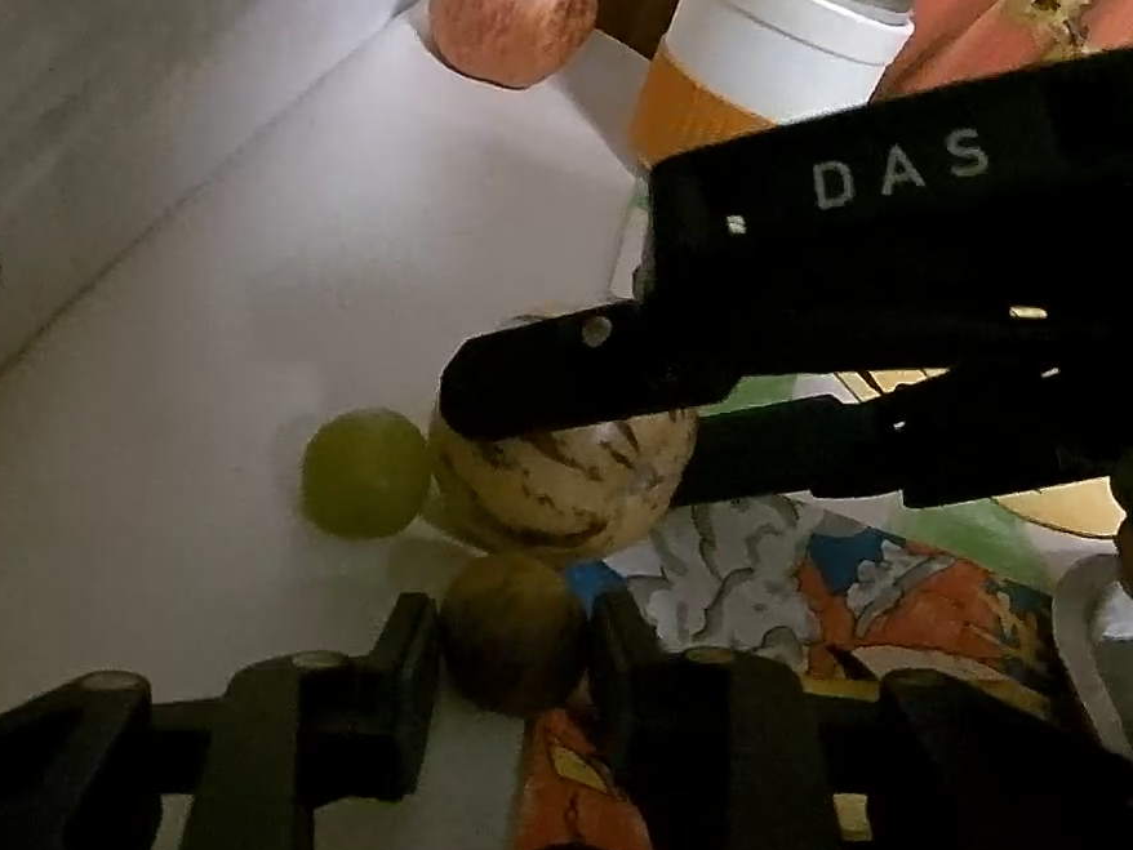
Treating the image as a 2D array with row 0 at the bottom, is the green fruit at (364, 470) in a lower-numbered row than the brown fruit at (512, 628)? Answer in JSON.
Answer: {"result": "no"}
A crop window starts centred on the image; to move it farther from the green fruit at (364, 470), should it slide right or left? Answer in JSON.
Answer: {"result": "right"}
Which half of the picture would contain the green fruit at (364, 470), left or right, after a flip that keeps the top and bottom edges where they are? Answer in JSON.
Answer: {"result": "right"}
